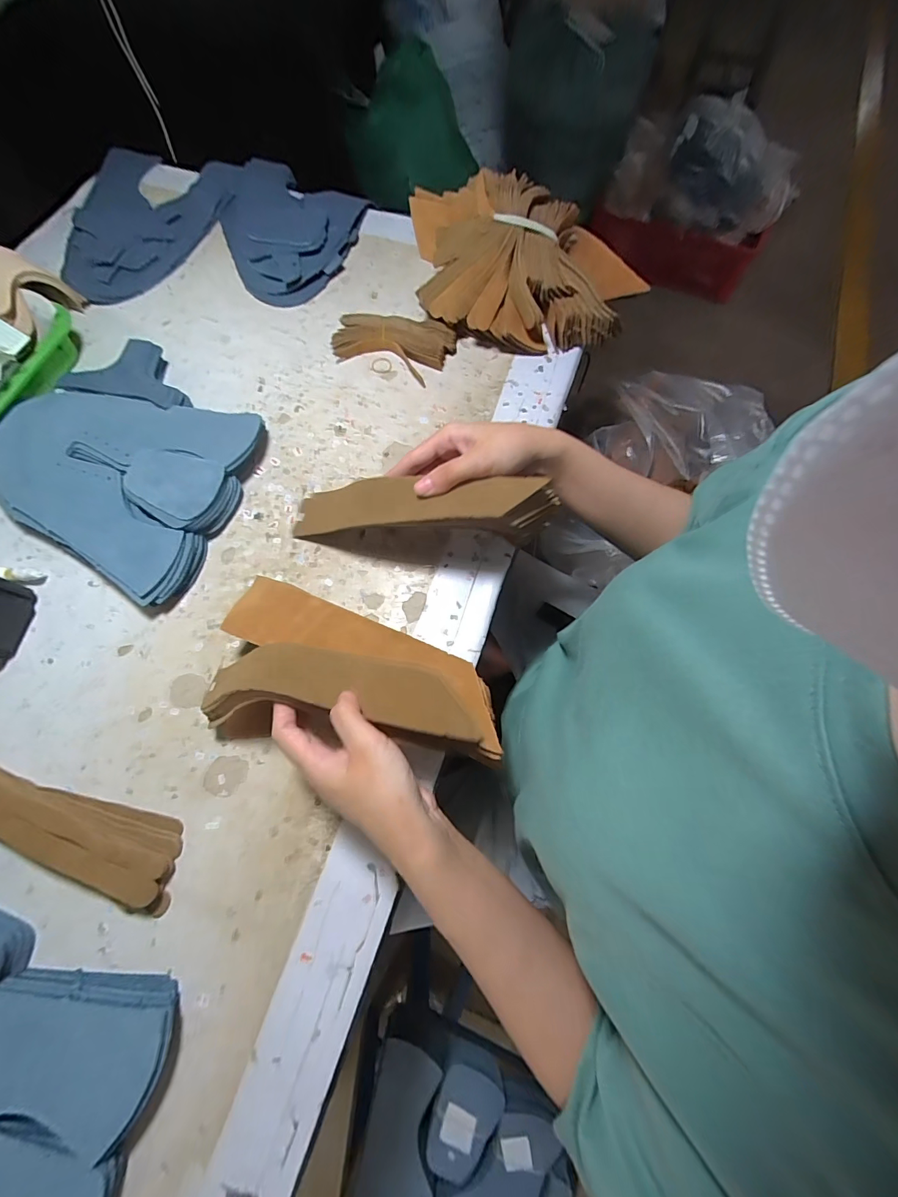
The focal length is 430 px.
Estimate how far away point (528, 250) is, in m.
0.444
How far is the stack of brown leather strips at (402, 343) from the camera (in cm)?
47.4
